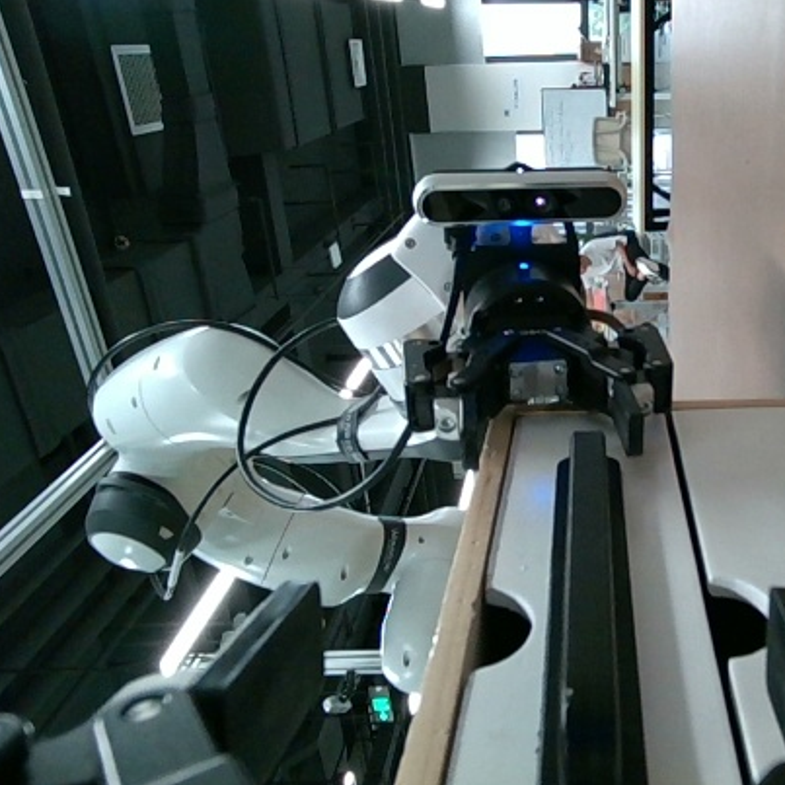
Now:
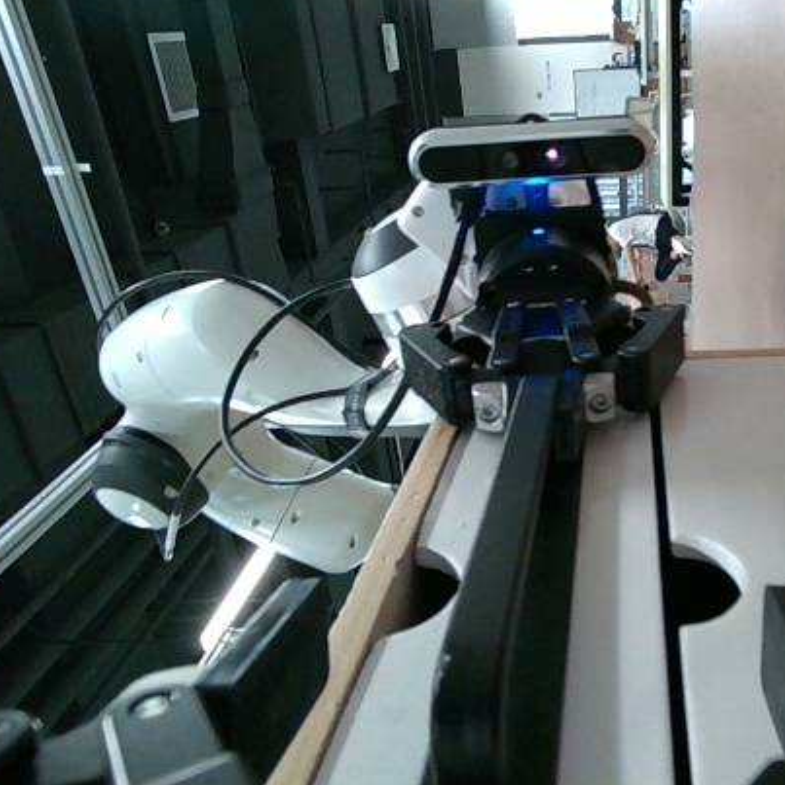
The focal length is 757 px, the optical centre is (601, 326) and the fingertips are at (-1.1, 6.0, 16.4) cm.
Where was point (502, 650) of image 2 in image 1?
[612, 684]
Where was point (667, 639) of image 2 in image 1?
[720, 671]
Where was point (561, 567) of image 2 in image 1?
[623, 608]
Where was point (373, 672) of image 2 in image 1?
[469, 702]
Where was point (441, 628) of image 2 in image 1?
[527, 663]
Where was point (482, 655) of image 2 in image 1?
[598, 688]
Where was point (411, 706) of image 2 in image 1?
[513, 730]
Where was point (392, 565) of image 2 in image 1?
[469, 607]
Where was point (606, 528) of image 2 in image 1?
[653, 571]
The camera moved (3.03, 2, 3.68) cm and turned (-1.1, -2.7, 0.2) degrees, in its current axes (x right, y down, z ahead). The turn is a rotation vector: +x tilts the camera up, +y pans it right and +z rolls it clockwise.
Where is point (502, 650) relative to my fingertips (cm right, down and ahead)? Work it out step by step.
Match in image 1: (612, 684)
Lens distortion: small
With the camera's turn undone = (612, 684) rotated by (1.1, 2.7, -0.2) degrees = (649, 667)
Disparity in x = 649 - 502 = 147 px
Pixels from centre = 649 - 601 = 48 px
Depth = (focal length * move right - pixels from centre * move ahead) / disparity = (757 * 3.03 - 48 * 3.68) / 147 = (2293.71 - 176.64) / 147 = 2117.07 / 147 = 14.4 cm
Right of the camera = (x - centre x) * depth / focal length = (502 - 601) * 14.4 / 757 = -1.9 cm
Down from the camera = (y - centre y) * depth / focal length = (650 - 326) * 14.4 / 757 = 6.2 cm
Offset = (right, down, depth) - fingertips = (-1.9, 6.2, 14.4) - (-1.1, 6.0, 16.4) = (-0.8, 0.2, -2.0) cm
Between the fingers? yes
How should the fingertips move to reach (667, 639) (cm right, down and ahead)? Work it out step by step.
Match in image 1: (720, 671)
Lens distortion: small
With the camera's turn undone = (720, 671) rotated by (1.1, 2.7, -0.2) degrees = (757, 656)
Disparity in x = 757 - 667 = 90 px
Pixels from centre = 757 - 601 = 156 px
Depth = (focal length * move right - pixels from centre * move ahead) / disparity = (757 * 3.03 - 156 * 3.68) / 90 = (2293.71 - 574.08) / 90 = 1719.63 / 90 = 19.1 cm
Right of the camera = (x - centre x) * depth / focal length = (667 - 601) * 19.1 / 757 = 1.7 cm
Down from the camera = (y - centre y) * depth / focal length = (639 - 326) * 19.1 / 757 = 7.9 cm
Offset = (right, down, depth) - fingertips = (1.7, 7.9, 19.1) - (-1.1, 6.0, 16.4) = (2.8, 1.9, 2.7) cm
Between the fingers? no
